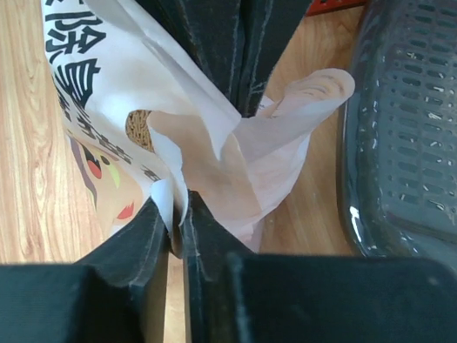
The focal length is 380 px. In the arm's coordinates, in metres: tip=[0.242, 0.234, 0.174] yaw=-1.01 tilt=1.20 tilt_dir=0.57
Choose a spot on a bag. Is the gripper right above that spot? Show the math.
Bag: pixel (128, 79)
Where the gripper would land: (177, 241)
Offset right in the image ≈ -0.006 m
Offset up in the image ≈ 0.026 m
Image right, in the arm's axes = (cos(yaw), sin(yaw)) = (cos(-1.01), sin(-1.01)) = (0.532, -0.847)
Image up, in the arm's axes = (-sin(yaw), cos(yaw)) = (0.847, 0.532)
Move = offset right × image right + offset up × image up = -0.006 × (0.532, -0.847) + 0.026 × (0.847, 0.532) = (0.019, 0.019) m
Target = tip + move = (0.242, 0.234) + (0.019, 0.019) = (0.261, 0.253) m
Distance to move = √(0.019² + 0.019²) = 0.027 m
Lined up (within 0.02 m)? 0.027 ≥ 0.02, so no
